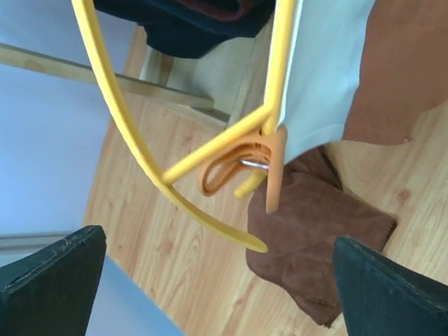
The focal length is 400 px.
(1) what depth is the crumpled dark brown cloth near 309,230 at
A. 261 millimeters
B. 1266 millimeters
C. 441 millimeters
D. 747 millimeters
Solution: C
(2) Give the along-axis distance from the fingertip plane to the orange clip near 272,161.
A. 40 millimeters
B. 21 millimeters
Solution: A
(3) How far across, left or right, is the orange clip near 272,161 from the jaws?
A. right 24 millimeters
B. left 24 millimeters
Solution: A
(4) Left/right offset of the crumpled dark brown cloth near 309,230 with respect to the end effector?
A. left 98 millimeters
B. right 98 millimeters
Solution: B
